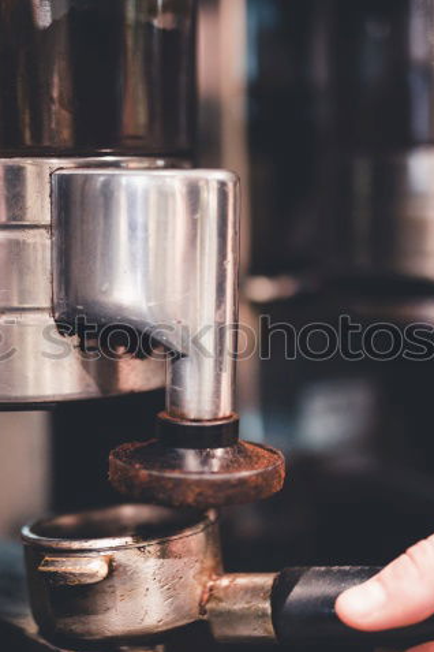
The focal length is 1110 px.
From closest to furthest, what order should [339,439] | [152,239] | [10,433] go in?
[152,239] < [10,433] < [339,439]

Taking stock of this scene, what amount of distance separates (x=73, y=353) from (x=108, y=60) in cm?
15

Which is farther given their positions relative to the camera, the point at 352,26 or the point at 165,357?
the point at 352,26

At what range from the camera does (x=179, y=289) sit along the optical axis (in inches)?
20.7

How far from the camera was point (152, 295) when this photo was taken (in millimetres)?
527

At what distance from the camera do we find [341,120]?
1060mm

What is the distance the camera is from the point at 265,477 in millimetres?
515

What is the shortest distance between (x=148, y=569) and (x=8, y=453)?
32cm

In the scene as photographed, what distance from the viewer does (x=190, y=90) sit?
653 mm

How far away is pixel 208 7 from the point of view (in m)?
1.07

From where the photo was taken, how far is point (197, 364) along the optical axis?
54 cm

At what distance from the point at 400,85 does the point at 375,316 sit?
0.69 ft

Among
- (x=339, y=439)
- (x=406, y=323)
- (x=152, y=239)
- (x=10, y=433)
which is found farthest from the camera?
(x=339, y=439)

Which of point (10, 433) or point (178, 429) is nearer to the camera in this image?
point (178, 429)

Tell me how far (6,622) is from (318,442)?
69 centimetres

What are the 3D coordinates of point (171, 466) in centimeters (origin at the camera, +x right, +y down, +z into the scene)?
(-2, 7, 52)

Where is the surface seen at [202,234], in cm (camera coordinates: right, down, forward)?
(-1, -4, 53)

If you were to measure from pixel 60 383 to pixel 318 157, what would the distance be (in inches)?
25.8

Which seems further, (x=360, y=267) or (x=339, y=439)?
(x=339, y=439)

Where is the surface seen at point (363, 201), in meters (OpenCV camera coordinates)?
(0.13, -0.11, 1.01)

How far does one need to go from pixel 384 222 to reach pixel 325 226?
70 mm

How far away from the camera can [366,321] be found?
1.04 m

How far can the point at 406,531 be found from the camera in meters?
1.02
